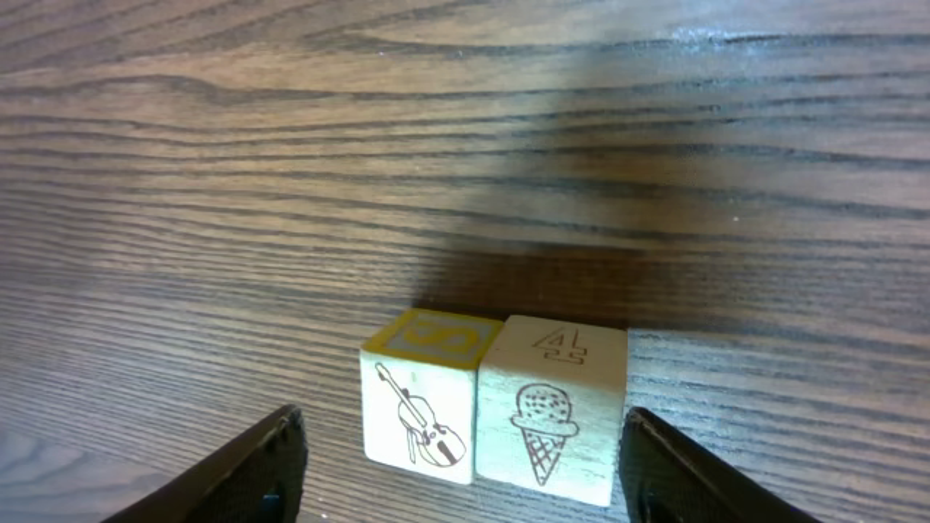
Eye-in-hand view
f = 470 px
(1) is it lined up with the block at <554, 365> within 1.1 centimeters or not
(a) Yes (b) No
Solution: b
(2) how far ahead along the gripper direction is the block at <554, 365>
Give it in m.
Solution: 0.011 meters
